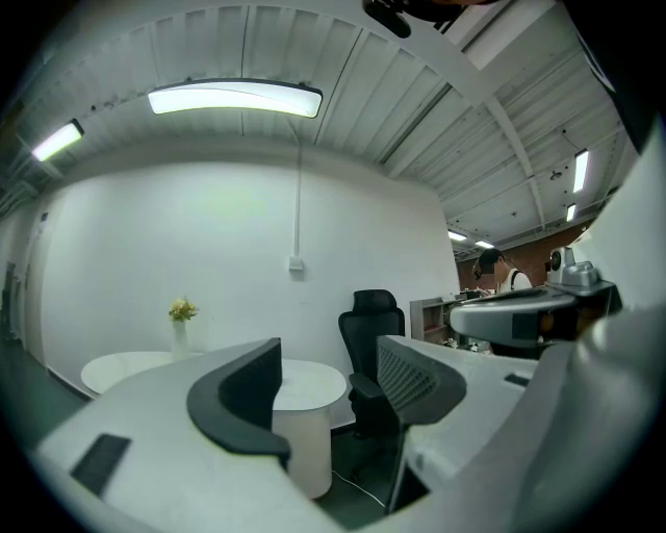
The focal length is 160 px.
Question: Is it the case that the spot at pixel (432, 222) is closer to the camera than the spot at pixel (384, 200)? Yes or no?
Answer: No.

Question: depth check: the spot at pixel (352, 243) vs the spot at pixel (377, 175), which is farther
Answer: spot at pixel (377, 175)

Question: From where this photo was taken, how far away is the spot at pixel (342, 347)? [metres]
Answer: 1.02

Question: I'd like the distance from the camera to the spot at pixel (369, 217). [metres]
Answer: 1.39

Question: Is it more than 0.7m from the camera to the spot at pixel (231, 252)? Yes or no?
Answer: Yes.

